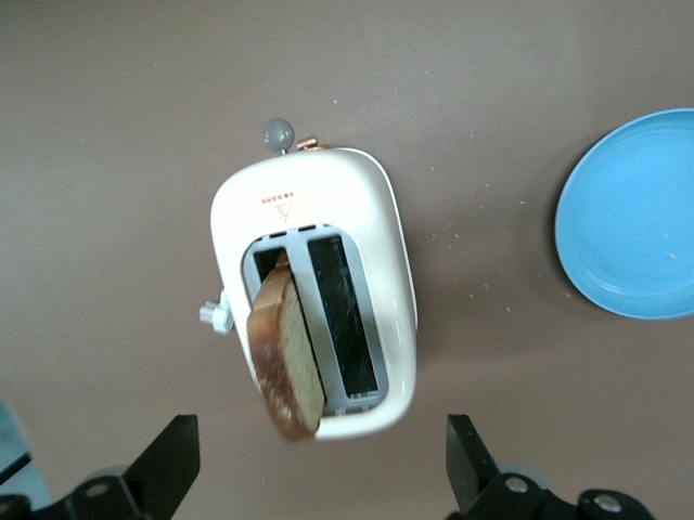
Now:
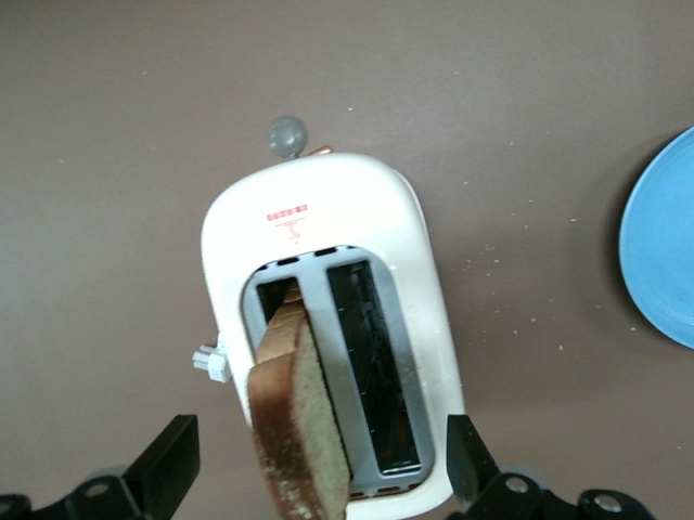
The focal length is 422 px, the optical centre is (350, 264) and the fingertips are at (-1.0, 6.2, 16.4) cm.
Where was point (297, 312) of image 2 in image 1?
[285, 274]
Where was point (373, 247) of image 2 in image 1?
[343, 226]
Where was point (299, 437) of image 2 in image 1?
[284, 360]
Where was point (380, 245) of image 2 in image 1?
[348, 224]
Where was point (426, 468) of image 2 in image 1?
[382, 394]
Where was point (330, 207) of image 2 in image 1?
[311, 193]
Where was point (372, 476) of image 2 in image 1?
[341, 399]
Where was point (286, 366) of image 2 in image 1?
[275, 312]
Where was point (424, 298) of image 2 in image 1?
[383, 266]
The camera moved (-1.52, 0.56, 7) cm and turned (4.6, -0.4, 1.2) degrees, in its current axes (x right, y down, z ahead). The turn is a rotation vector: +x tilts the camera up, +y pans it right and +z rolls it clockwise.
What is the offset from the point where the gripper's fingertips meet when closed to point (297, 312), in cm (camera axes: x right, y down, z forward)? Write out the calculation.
Same point in image 1: (285, 274)
Lens distortion: small
With the camera's turn undone = (285, 274) rotated by (-4.6, 0.4, -1.2) degrees = (288, 309)
Shift in x = 288 - 297 = -9 px, too small to triangulate
Estimated depth ≈ 23.5 cm
Right of the camera = (x - centre x) * depth / focal length = (297 - 350) * 23.5 / 422 = -3.0 cm
Down from the camera = (y - centre y) * depth / focal length = (312 - 264) * 23.5 / 422 = 2.7 cm
Offset = (right, down, depth) - fingertips = (-3.0, 2.7, 23.5) - (-1.0, 6.2, 16.4) = (-2.0, -3.5, 7.1) cm
Is that point where the fingertips would close? no
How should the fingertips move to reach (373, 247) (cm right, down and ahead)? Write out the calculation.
Same point in image 1: (343, 226)
Lens distortion: small
With the camera's turn undone = (343, 226) rotated by (-4.6, 0.4, -1.2) degrees = (346, 260)
Shift in x = 346 - 373 = -27 px
Pixels from centre = 346 - 350 = -4 px
Depth = (focal length * move right - pixels from centre * move ahead) / shift = (422 * (-1.52) - (-4) * 7) / (-27) = (-641.44 - (-28)) / (-27) = -613.44 / (-27) = 22.7 cm
Right of the camera = (x - centre x) * depth / focal length = (373 - 350) * 22.7 / 422 = 1.2 cm
Down from the camera = (y - centre y) * depth / focal length = (247 - 264) * 22.7 / 422 = -0.9 cm
Offset = (right, down, depth) - fingertips = (1.2, -0.9, 22.7) - (-1.0, 6.2, 16.4) = (2.2, -7.1, 6.3) cm
Is that point where the fingertips would close? no
